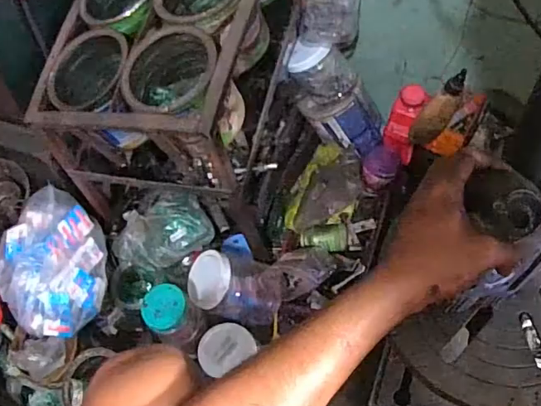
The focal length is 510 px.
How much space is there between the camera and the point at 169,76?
0.711m

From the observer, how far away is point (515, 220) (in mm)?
404

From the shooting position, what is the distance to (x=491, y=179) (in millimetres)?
419

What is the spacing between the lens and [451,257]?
0.360 m

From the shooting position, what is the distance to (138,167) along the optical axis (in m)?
1.015

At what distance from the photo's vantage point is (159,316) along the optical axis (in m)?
0.714
